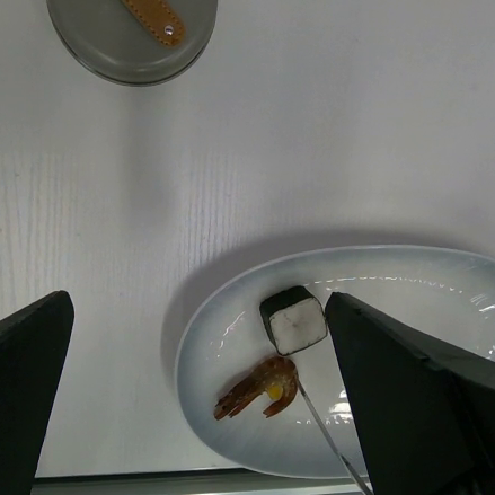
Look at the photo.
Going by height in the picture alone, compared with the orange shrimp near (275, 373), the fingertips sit higher.
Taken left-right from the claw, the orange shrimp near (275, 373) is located 5.5 centimetres right.
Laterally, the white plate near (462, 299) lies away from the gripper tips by 21.7 centimetres right.
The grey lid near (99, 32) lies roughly 20.2 centimetres from the fingertips.
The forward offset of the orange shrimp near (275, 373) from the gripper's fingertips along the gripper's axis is 6.6 centimetres.
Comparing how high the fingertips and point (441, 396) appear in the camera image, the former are higher.
